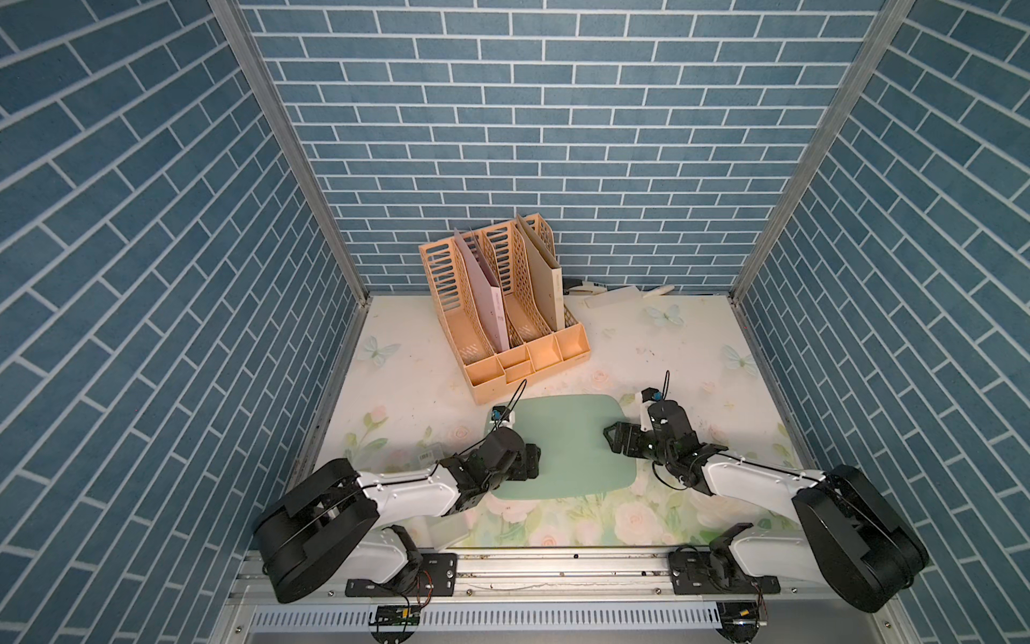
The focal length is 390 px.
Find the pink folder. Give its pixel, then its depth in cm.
(488, 294), 83.1 cm
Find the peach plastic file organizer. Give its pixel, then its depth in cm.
(497, 288), 82.4 cm
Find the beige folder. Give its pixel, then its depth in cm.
(549, 276), 88.0 cm
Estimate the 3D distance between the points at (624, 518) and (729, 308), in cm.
73.1
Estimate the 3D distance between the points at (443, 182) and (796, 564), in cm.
99.7
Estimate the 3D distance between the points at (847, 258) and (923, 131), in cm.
25.2
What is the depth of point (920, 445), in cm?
68.1
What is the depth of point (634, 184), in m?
0.99
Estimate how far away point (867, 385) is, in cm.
79.1
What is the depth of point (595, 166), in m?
0.95
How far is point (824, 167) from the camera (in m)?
0.92
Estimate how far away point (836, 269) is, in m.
0.87
